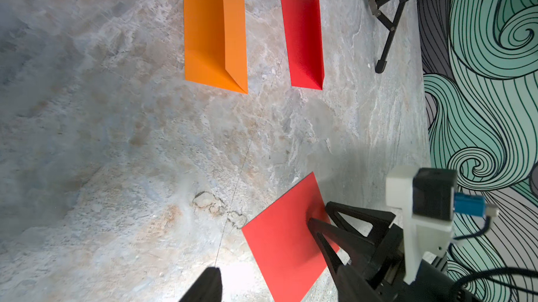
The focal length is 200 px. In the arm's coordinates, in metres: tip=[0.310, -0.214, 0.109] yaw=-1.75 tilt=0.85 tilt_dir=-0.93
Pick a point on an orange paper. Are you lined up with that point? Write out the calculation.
Orange paper: pixel (215, 6)
Where the gripper would land if it went straight down: (208, 235)
Gap right in the picture ≈ -0.003 m
Gap up in the picture ≈ 0.204 m
Picture right, in the arm's axes = (cos(yaw), sin(yaw)) = (cos(-1.75), sin(-1.75)) = (-0.178, -0.984)
Picture up, in the arm's axes = (-sin(yaw), cos(yaw)) = (0.984, -0.178)
Move = gap right · picture right + gap up · picture up = -0.003 · (-0.178, -0.984) + 0.204 · (0.984, -0.178) = (0.201, -0.033) m
Goal = tip + move = (0.310, -0.214) + (0.201, -0.033) = (0.511, -0.247) m
Distance to move = √(0.201² + (-0.033)²) = 0.204 m
Lined up (within 0.02 m)? 0.204 ≥ 0.02, so no
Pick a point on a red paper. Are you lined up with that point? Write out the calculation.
Red paper: pixel (301, 6)
Where the gripper would land if it went straight down: (208, 235)
Gap right in the picture ≈ 0.110 m
Gap up in the picture ≈ 0.266 m
Picture right, in the arm's axes = (cos(yaw), sin(yaw)) = (cos(-1.75), sin(-1.75)) = (-0.178, -0.984)
Picture up, in the arm's axes = (-sin(yaw), cos(yaw)) = (0.984, -0.178)
Move = gap right · picture right + gap up · picture up = 0.110 · (-0.178, -0.984) + 0.266 · (0.984, -0.178) = (0.242, -0.156) m
Goal = tip + move = (0.310, -0.214) + (0.242, -0.156) = (0.552, -0.370) m
Distance to move = √(0.242² + (-0.156)²) = 0.288 m
Lined up (within 0.02 m)? 0.288 ≥ 0.02, so no
